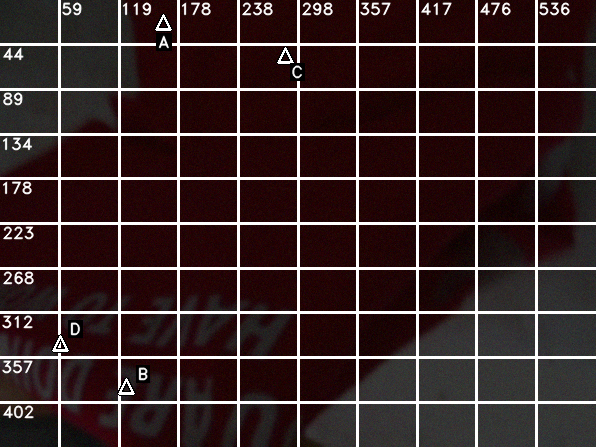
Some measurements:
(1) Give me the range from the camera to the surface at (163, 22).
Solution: 0.296 metres
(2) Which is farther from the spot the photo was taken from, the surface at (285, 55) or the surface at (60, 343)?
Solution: The surface at (285, 55)
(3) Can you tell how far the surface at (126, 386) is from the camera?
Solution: 0.080 metres
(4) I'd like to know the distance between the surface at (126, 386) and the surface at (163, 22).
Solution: 0.256 metres
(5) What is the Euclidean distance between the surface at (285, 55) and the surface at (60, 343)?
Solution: 0.197 metres
